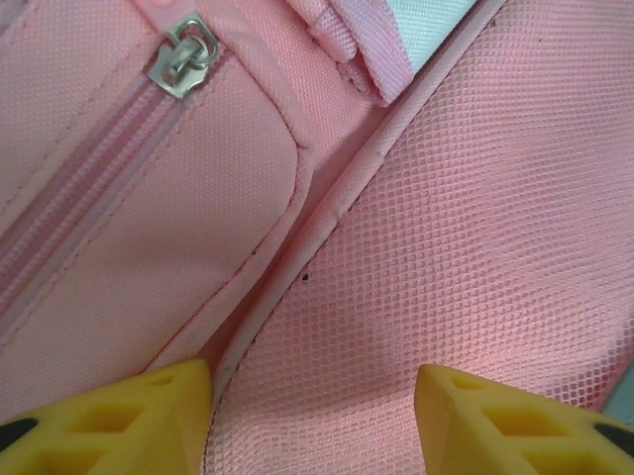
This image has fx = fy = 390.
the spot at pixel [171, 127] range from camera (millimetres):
82
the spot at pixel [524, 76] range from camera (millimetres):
113
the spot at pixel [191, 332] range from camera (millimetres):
93
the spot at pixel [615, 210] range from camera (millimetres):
126
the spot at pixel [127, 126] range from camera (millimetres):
80
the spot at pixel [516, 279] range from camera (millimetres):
114
